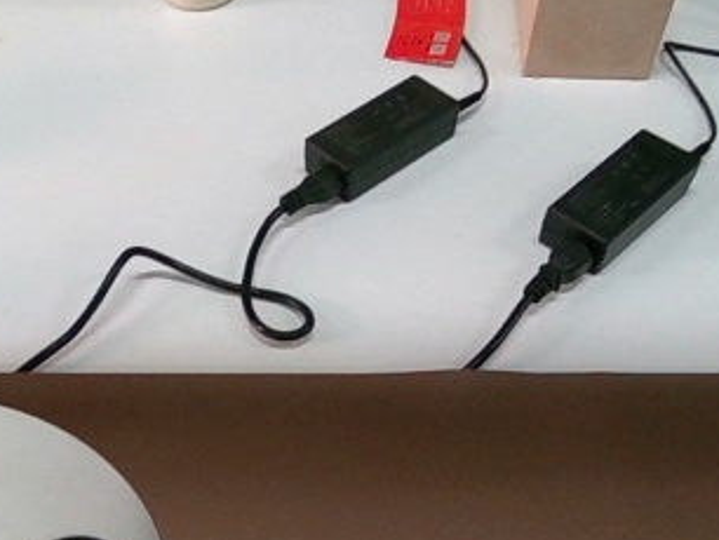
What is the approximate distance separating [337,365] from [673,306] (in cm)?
21.2

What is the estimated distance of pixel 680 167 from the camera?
635mm

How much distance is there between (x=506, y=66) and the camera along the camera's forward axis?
0.746 m

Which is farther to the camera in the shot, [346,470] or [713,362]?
[713,362]

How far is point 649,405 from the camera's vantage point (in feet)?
1.720

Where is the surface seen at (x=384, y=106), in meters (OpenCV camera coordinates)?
(0.015, -0.112, 0.663)

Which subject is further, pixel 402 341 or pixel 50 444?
pixel 402 341

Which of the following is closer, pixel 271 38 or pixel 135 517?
pixel 135 517

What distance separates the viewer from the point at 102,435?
489 millimetres

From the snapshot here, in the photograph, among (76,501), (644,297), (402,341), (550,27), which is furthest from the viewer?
(550,27)

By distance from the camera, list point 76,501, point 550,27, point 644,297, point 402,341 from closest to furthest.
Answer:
point 76,501 < point 402,341 < point 644,297 < point 550,27

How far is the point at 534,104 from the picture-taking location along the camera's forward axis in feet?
2.346

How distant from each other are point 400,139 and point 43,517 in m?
0.516

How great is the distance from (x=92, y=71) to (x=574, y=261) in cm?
40.0

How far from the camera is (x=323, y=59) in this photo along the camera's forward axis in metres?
0.745

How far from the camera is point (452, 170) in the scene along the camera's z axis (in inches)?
26.07

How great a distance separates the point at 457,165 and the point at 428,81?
0.098 meters

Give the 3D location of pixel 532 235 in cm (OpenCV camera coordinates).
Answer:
(11.1, -2.0, 62.2)

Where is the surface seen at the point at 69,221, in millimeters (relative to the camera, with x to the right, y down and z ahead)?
(-198, -33, 610)

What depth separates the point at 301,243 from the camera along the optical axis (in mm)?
607

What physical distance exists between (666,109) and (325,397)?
1.200ft

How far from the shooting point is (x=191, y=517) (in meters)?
0.458

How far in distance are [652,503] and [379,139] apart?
29.7 centimetres
